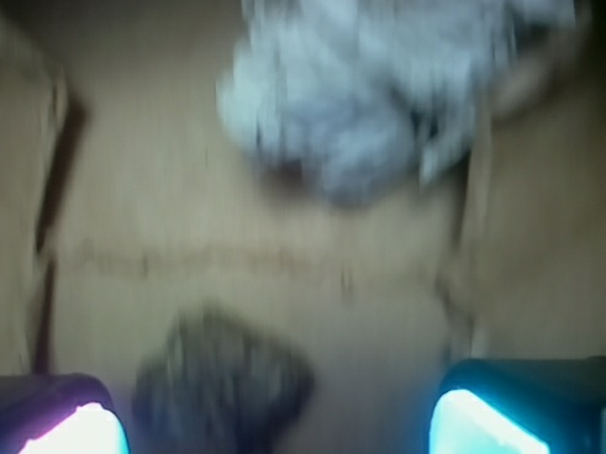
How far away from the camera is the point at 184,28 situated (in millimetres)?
105

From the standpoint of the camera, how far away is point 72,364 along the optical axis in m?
0.09

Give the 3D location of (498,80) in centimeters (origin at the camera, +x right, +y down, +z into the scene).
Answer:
(3.6, -2.7, 8.0)

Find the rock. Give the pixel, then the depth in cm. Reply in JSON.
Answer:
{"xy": [222, 383], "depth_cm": 7.7}

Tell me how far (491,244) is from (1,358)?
12.4 cm

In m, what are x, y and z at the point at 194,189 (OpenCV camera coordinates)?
(-0.027, -0.010, 0.101)

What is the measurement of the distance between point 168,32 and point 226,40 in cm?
1.5

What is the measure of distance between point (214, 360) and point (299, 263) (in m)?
0.03

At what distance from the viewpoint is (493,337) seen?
0.323 ft

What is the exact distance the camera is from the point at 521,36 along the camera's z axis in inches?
2.98

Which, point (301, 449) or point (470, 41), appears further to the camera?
point (301, 449)

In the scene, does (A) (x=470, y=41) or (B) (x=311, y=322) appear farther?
(B) (x=311, y=322)

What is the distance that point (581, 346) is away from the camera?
9.9cm

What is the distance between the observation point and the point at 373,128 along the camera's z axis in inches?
3.14

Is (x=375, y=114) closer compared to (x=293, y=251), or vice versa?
(x=375, y=114)

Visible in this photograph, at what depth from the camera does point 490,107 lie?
83 millimetres

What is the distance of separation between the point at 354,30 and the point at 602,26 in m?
0.08

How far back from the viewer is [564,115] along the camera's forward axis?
0.10 metres
